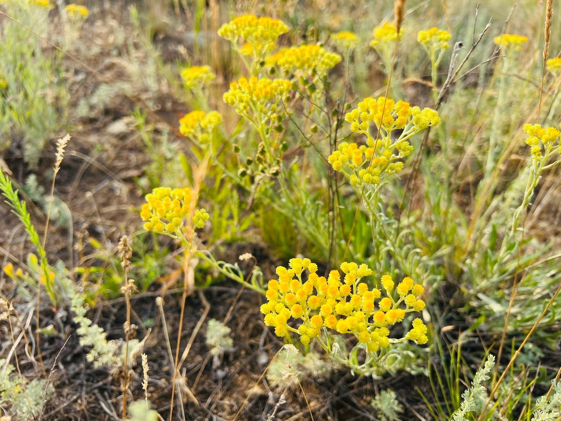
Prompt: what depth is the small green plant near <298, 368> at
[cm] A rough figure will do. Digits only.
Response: 27

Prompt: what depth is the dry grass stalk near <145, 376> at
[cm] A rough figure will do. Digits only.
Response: 20

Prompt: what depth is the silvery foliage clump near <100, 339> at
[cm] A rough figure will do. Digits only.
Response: 26

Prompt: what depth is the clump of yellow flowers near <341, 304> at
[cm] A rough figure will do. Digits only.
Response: 19

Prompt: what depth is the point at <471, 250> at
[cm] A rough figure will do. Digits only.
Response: 33

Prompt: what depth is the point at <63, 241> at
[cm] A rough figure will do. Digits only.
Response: 37

